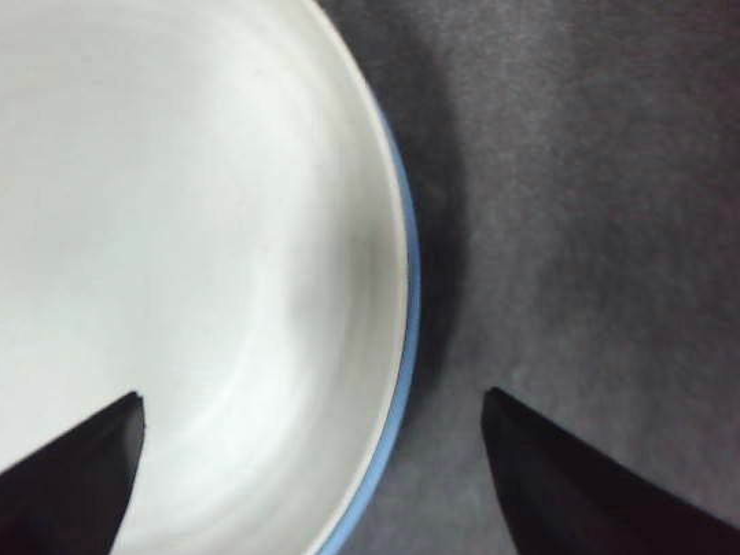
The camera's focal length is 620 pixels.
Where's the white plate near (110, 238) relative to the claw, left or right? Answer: My answer: left.
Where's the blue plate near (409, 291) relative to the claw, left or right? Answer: My answer: right.
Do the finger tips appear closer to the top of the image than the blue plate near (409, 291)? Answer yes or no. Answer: No.
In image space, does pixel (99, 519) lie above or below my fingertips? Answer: Pixel (99, 519) appears below the fingertips in the photo.
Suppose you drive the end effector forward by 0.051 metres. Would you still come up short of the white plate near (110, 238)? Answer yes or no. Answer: yes
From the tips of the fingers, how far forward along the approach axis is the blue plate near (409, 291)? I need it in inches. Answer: 1.3 inches along the approach axis.
